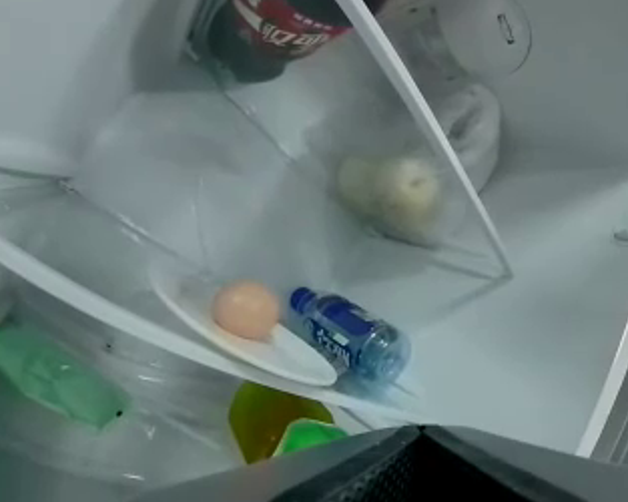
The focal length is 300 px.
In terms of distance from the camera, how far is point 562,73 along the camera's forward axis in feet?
0.788

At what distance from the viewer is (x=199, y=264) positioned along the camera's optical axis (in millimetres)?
413

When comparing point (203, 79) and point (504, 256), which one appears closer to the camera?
point (504, 256)

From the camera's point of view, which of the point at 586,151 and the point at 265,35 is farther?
the point at 586,151

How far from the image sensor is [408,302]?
0.387m

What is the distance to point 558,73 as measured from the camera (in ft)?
0.801

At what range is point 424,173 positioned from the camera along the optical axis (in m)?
0.329

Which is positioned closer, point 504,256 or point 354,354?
point 504,256

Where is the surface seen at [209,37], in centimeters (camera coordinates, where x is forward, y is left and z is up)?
(29.4, 11.9, 21.6)

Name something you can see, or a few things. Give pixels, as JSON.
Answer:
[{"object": "plate", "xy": [267, 336]}]

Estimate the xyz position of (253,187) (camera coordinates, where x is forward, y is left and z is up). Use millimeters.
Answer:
(428, 82, 85)

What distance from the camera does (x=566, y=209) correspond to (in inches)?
10.89

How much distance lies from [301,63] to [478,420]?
0.501 m

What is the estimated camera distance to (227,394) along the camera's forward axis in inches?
16.75

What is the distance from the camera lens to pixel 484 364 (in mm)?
270

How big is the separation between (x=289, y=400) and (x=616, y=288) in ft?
1.255

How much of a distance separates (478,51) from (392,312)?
354 millimetres

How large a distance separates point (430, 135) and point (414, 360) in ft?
0.851
